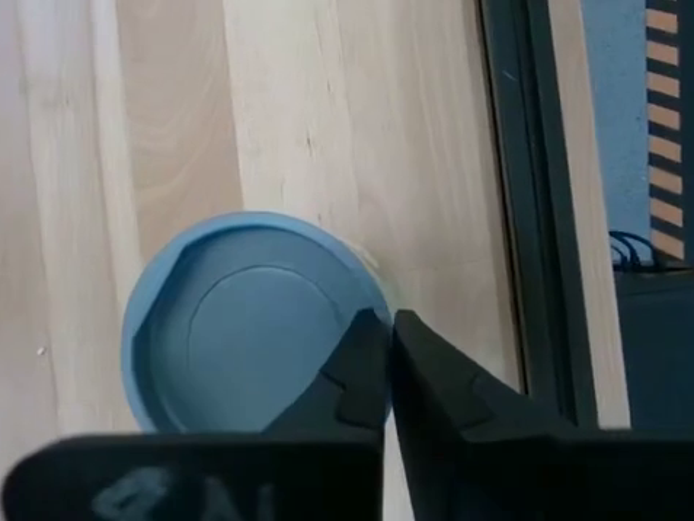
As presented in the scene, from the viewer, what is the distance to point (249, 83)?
0.605 feet

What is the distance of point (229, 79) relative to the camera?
18.6 cm

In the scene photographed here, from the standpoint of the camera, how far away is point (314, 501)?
35 millimetres

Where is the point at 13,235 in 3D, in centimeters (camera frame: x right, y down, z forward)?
(-14.5, -1.1, 20.0)

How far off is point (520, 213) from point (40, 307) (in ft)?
0.651

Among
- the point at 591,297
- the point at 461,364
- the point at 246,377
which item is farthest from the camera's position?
the point at 591,297

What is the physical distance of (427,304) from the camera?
6.93 inches

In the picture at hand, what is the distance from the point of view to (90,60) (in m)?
0.194

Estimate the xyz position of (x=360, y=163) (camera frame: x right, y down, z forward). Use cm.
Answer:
(0.5, -3.7, 17.9)

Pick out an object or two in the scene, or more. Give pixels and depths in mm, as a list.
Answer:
- can (256, 322): 113 mm

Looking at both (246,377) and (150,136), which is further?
(150,136)

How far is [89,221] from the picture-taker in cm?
19.5

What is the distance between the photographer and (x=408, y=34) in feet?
0.575

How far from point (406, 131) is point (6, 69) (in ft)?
0.577

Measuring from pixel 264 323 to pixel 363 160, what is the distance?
3.47 inches

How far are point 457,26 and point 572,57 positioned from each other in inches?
1.66

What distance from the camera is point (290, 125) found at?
7.18 inches

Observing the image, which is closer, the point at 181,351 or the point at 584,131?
the point at 181,351
